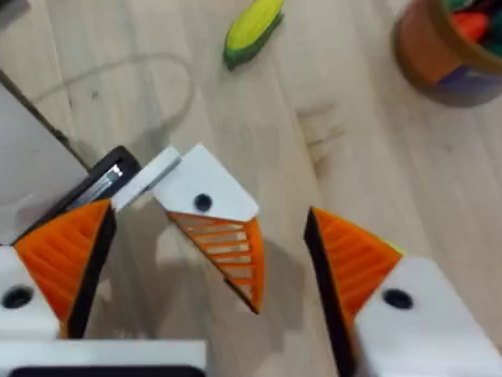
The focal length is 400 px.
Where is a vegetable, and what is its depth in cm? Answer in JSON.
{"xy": [254, 27], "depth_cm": 40.3}
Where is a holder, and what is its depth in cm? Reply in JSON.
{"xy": [206, 189], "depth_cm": 22.3}
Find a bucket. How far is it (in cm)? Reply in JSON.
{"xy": [454, 44], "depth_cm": 34.3}
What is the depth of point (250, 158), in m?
0.413
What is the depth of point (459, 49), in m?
0.343
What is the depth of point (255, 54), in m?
0.428
